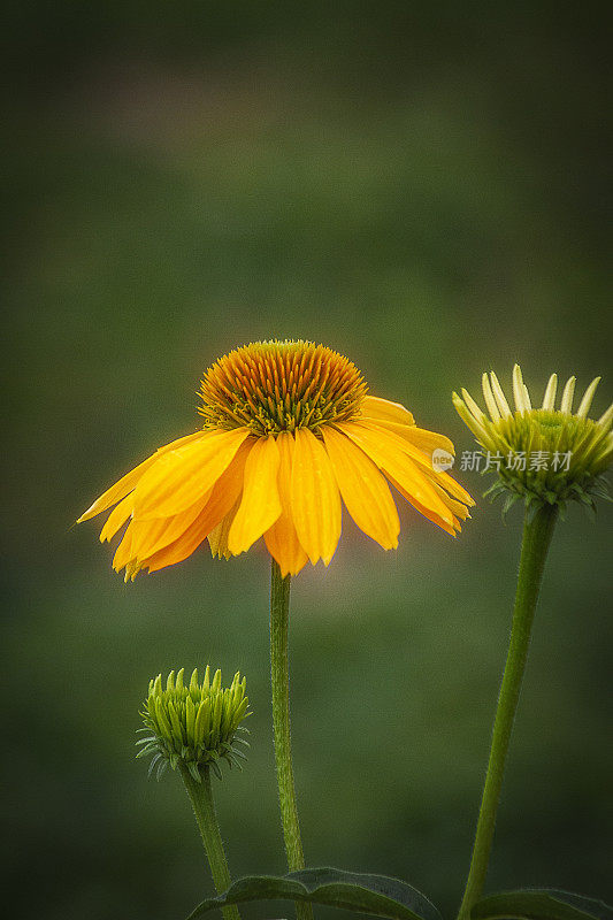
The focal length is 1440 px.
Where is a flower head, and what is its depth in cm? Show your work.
Location: (280, 465)
Edges: (79, 520), (445, 437)
Span in pixels = √((445 − 79)² + (520 − 437)²) = 375 px
Actual span ≈ 8.1 cm
Depth = focal length × actual span ÷ span in pixels = 1440 × 8.1 ÷ 375 = 31.1 cm
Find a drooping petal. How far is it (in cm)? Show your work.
Location: (284, 522)
Edges: (284, 431), (286, 574)
Span in pixels = √((286 − 284)² + (574 − 431)²) = 143 px
Actual span ≈ 2.9 cm
Depth = focal length × actual span ÷ span in pixels = 1440 × 2.9 ÷ 143 = 29.2 cm
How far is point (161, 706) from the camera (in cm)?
31.2
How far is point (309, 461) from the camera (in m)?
0.31
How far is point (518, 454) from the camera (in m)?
0.29
